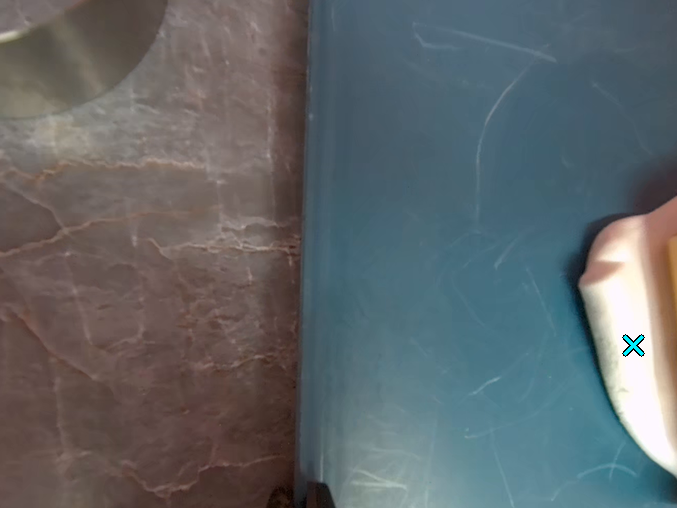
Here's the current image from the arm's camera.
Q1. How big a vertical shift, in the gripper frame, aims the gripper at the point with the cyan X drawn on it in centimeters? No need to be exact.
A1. 3 centimetres up

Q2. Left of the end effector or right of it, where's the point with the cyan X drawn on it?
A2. right

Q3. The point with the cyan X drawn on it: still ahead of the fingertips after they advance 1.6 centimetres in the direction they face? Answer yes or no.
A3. yes

